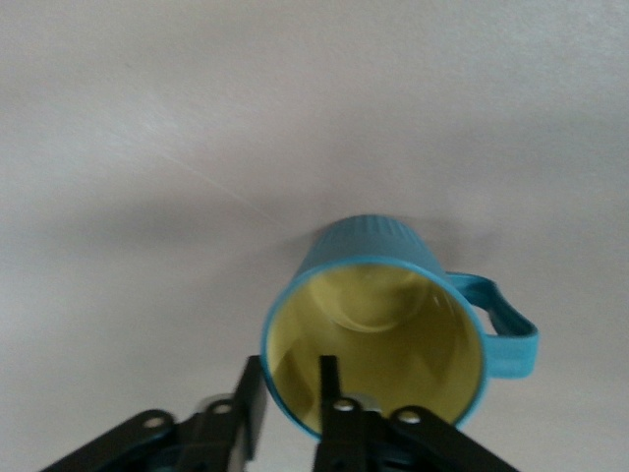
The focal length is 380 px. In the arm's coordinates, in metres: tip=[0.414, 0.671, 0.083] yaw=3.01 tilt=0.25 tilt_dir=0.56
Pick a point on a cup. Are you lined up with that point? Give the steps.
Cup: at (370, 300)
Spot straight below the gripper: (291, 376)
Error right in the picture ≈ 0.030 m
Error up in the picture ≈ 0.006 m
Picture right, in the arm's axes = (cos(yaw), sin(yaw)) = (cos(3.01), sin(3.01)) = (-0.991, 0.131)
Picture up, in the arm's axes = (-sin(yaw), cos(yaw)) = (-0.131, -0.991)
Move = error right · picture right + error up · picture up = 0.030 · (-0.991, 0.131) + 0.006 · (-0.131, -0.991) = (-0.031, -0.002) m
Target = tip + move = (0.414, 0.671) + (-0.031, -0.002) = (0.383, 0.669) m
Distance to move = √((-0.031)² + (-0.002)²) = 0.031 m
Lined up (within 0.02 m)? 0.031 ≥ 0.02, so no
